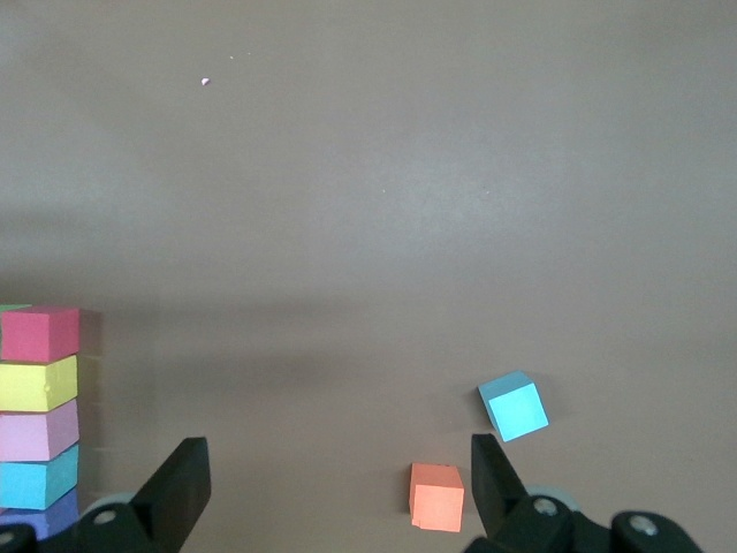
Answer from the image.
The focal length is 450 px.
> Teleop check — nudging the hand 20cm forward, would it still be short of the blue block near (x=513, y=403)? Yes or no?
yes
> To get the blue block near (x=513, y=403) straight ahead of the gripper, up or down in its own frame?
down
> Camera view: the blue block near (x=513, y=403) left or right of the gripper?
right
